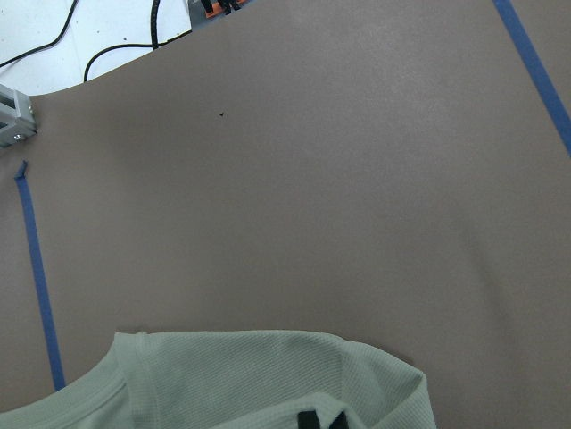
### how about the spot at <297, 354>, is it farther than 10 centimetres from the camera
Yes

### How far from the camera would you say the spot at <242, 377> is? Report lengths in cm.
Approximately 28.4 centimetres

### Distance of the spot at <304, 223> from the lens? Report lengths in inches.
Approximately 11.6 inches

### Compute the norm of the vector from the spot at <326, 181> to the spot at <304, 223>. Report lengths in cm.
Approximately 3.4 centimetres

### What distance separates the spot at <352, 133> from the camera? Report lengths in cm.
Approximately 29.9 centimetres

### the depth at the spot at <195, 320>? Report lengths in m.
Approximately 0.302 metres

